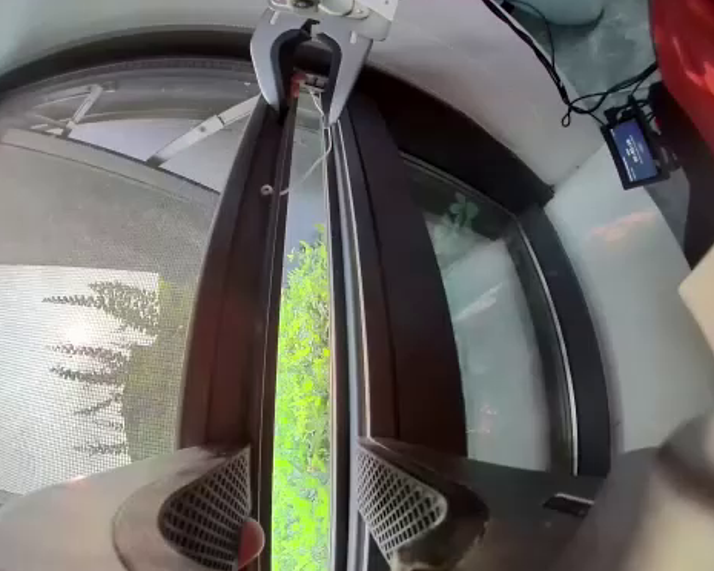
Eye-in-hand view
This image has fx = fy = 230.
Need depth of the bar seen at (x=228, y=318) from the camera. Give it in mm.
100
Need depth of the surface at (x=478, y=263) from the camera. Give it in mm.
770
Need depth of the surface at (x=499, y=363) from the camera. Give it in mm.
641
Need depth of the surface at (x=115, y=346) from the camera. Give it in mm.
252
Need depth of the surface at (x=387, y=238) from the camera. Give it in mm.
188
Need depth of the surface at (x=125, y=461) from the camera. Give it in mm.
185
